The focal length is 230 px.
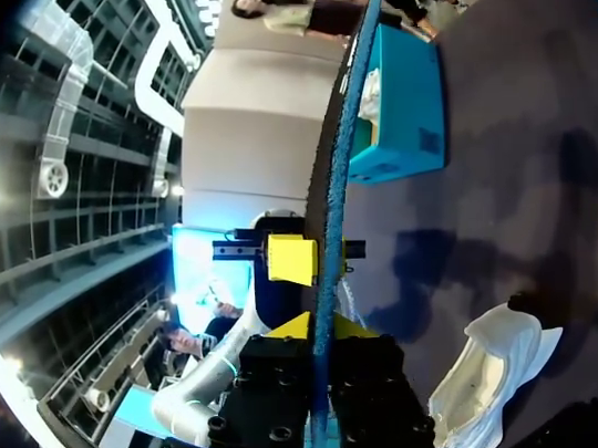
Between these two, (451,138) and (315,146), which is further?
(315,146)

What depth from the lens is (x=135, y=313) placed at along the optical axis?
16.082 ft

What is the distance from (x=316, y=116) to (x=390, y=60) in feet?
4.355

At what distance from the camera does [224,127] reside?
1588 millimetres

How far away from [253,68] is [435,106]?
69.75 inches

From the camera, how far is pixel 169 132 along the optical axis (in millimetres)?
5074

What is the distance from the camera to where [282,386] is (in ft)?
0.207

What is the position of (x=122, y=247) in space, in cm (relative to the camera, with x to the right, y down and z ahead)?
(-459.3, 56.2, 473.8)

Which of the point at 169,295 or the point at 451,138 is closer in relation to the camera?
the point at 451,138

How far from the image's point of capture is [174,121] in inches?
192.81

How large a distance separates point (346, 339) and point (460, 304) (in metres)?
0.308

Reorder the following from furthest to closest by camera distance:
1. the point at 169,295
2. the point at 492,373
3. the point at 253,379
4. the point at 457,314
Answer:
the point at 169,295, the point at 457,314, the point at 492,373, the point at 253,379

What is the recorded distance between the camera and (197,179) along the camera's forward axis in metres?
1.820

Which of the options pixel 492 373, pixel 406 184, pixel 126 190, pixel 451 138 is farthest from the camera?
pixel 126 190

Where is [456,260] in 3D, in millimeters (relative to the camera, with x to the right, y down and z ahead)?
(247, 58, 304)

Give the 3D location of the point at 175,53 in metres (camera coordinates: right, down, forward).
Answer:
(-3.252, -4.264, 4.094)

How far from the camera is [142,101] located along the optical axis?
138.25 inches

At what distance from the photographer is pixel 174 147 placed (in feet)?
18.671

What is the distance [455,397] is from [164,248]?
6937 millimetres

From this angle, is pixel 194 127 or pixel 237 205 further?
pixel 237 205

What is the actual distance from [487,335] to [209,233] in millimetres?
1701

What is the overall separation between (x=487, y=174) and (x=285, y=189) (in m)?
1.731

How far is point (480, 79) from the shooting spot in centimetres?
23.8
